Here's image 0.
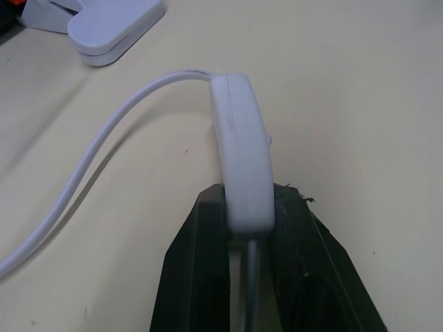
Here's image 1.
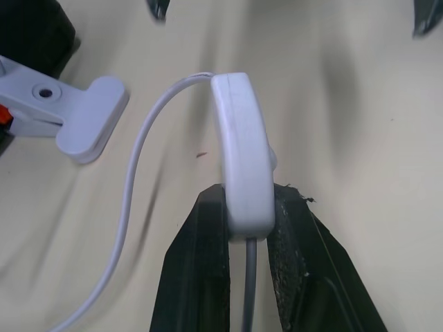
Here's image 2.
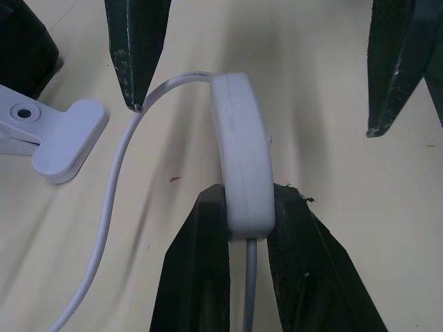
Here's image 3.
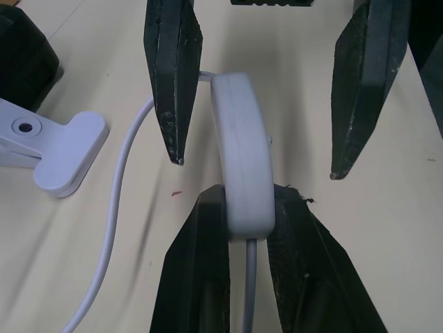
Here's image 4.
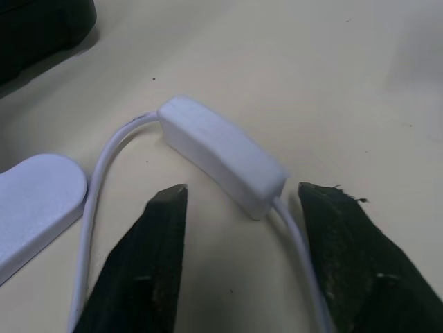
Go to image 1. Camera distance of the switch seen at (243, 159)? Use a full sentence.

The switch seen at (243, 159) is at a depth of 0.078 meters.

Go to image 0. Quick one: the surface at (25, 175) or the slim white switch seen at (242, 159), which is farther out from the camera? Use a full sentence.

Comparing the slim white switch seen at (242, 159) with the surface at (25, 175), the object at greater depth is the surface at (25, 175).

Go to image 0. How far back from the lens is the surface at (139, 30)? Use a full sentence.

Along the camera's viewing axis, the surface at (139, 30) is 0.173 meters out.

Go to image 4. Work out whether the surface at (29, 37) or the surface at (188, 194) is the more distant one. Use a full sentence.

Measured from the camera, the farther of the surface at (29, 37) and the surface at (188, 194) is the surface at (29, 37).

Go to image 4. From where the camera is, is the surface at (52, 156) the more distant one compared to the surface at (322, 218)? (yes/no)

yes

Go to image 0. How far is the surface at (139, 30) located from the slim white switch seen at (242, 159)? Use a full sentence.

distance from the surface at (139, 30) to the slim white switch seen at (242, 159) is roughly 0.141 meters

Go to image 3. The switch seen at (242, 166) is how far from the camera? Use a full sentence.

The depth at the switch seen at (242, 166) is 0.077 meters.

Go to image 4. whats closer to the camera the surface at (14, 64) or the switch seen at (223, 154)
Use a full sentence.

Looking at the surface at (14, 64) and the switch seen at (223, 154), what sits nearer the lens is the switch seen at (223, 154).

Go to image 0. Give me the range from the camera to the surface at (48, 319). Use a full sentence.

Measured from the camera, the surface at (48, 319) is 0.093 meters away.

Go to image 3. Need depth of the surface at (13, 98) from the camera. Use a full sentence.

The picture puts the surface at (13, 98) at a depth of 0.232 meters.

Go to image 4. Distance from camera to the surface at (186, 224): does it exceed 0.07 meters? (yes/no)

yes

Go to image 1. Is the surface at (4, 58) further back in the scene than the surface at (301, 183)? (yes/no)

yes

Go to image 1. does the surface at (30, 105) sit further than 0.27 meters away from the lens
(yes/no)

no

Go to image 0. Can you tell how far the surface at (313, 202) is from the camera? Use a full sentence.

Along the camera's viewing axis, the surface at (313, 202) is 0.104 meters out.

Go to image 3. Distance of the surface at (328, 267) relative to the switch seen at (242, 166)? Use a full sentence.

The surface at (328, 267) lies at a distance from the switch seen at (242, 166) of about 0.033 meters.

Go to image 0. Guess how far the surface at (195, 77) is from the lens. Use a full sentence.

The range from the camera to the surface at (195, 77) is 0.129 meters.

